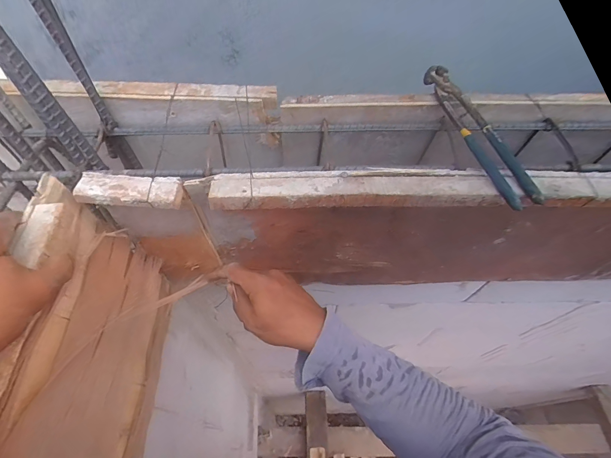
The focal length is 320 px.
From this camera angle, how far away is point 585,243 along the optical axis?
19.61 inches

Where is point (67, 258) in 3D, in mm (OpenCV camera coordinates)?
(-217, 27, 296)

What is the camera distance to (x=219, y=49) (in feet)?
3.519

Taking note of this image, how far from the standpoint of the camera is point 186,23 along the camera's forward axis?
3.337 feet

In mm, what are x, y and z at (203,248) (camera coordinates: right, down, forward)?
(-152, 30, 484)

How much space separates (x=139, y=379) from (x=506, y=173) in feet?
1.788

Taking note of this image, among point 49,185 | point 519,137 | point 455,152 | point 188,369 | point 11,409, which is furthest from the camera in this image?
point 188,369

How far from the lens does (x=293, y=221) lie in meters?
0.441

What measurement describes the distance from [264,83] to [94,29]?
0.544 meters

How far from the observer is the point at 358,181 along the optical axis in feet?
1.184

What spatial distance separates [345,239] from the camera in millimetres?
484

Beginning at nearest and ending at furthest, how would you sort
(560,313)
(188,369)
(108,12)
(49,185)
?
(49,185) → (188,369) → (560,313) → (108,12)

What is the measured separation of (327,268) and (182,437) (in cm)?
47.0

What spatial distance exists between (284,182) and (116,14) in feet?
3.350

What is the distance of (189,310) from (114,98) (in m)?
0.451

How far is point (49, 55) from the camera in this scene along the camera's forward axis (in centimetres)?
106.9

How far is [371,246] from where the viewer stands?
503 mm

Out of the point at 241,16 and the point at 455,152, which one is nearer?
the point at 455,152

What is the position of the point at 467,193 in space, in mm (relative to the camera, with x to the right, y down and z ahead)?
(174, -38, 350)

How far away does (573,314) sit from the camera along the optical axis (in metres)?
0.821

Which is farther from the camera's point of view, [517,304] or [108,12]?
[108,12]

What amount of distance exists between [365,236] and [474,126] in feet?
0.664

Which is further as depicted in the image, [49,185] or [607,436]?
[607,436]
